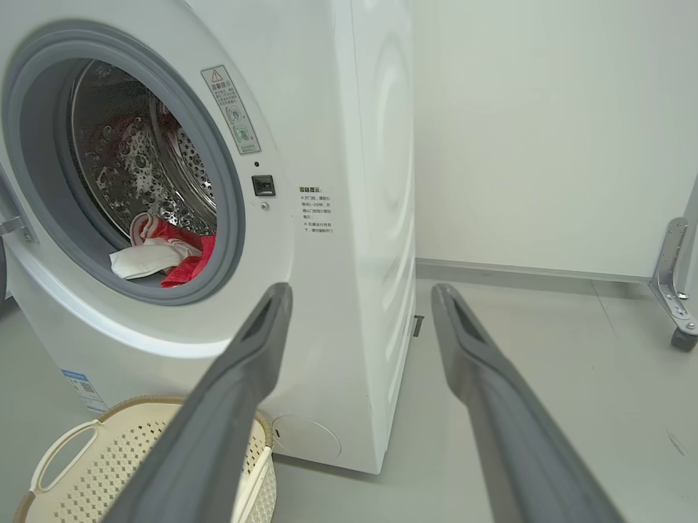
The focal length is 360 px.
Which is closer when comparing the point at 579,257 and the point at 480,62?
the point at 480,62

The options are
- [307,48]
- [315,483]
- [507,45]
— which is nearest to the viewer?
[307,48]

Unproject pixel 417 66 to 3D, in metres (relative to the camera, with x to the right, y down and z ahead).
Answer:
(0.139, -0.398, 0.752)

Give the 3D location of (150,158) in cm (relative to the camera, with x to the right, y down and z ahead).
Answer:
(-34.9, -18.1, 63.2)

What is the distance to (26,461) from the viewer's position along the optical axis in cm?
59.0

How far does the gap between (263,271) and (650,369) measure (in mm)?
765

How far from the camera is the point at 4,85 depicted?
0.39 meters

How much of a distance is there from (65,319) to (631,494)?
871mm

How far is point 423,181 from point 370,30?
534mm

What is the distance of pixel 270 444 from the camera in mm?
436

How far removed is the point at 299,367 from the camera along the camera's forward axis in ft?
1.44

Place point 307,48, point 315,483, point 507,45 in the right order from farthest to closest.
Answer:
point 507,45 > point 315,483 > point 307,48

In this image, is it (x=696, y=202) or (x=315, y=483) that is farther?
(x=696, y=202)

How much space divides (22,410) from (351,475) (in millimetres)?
712

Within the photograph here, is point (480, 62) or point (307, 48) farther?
point (480, 62)

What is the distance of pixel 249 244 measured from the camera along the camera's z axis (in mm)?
395

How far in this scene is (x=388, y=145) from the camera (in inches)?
18.17

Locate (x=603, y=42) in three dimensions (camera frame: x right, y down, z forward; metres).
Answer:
(0.452, -0.391, 0.645)

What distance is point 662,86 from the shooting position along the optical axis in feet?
2.12

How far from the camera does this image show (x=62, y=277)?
51.0 cm

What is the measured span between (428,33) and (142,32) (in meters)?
0.58

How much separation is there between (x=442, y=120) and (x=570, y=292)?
1.832ft

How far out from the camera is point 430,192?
2.856 feet
